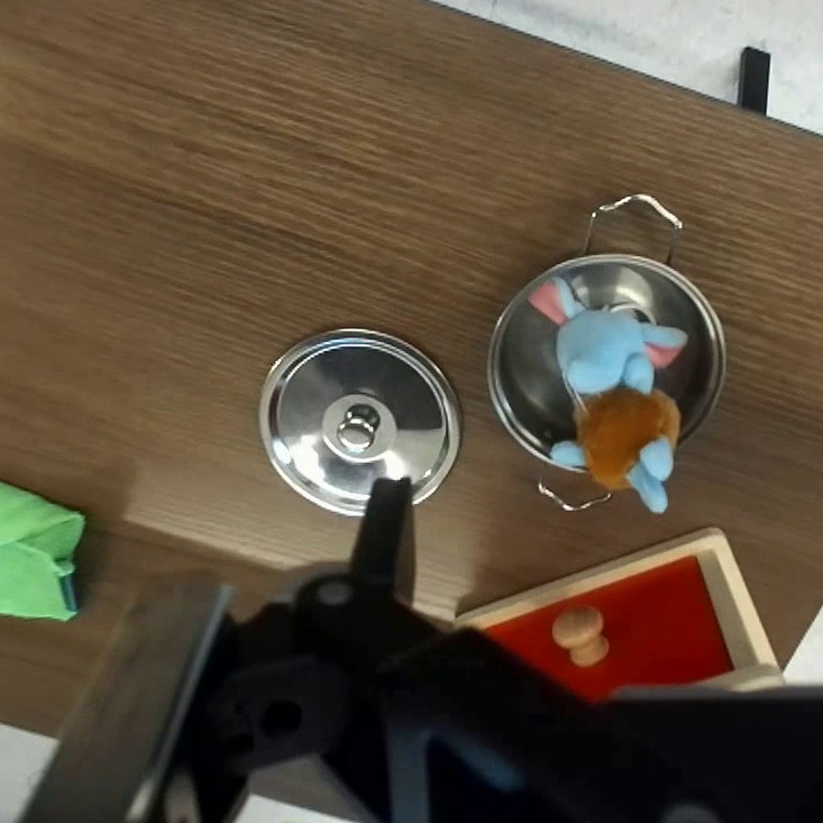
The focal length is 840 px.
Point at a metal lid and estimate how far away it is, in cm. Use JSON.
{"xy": [358, 401], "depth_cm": 40.3}
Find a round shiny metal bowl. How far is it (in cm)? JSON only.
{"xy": [632, 284], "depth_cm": 37.3}
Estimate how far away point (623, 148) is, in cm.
35.4
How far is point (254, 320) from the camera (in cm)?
39.4
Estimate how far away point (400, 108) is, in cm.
35.3
